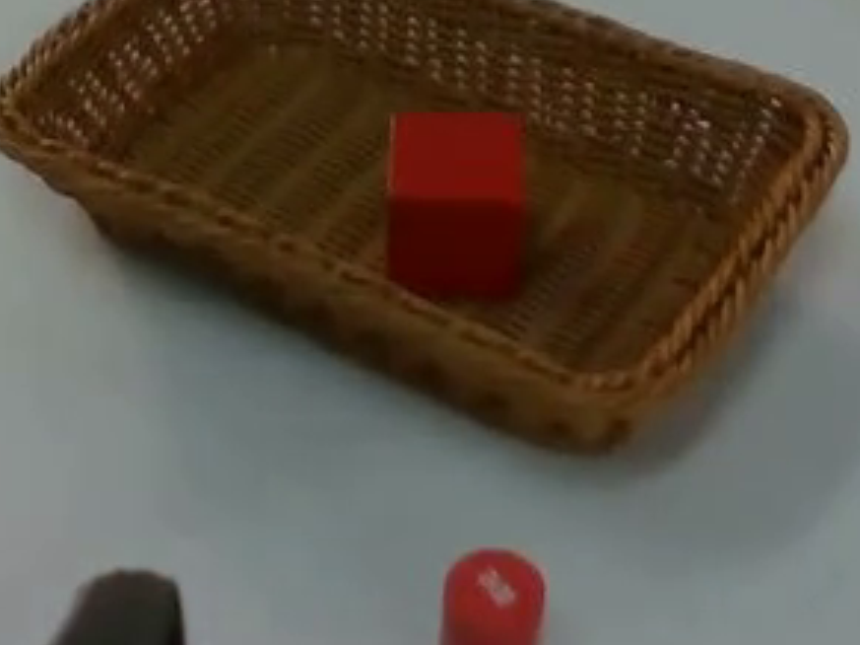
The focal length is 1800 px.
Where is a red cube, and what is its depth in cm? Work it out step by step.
Location: (459, 167)
Opposite edges: (388, 205), (524, 205)
Size in the image = 524 − 388 = 136 px
True size ≈ 4.8 cm
Distance from the camera = focal length × true size / size in the image = 1800 × 4.8 / 136 = 63.5 cm
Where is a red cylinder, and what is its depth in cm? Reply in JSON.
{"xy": [492, 587], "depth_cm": 50.6}
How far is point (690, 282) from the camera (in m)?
0.683
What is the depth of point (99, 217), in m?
0.700
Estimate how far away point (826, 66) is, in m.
0.809
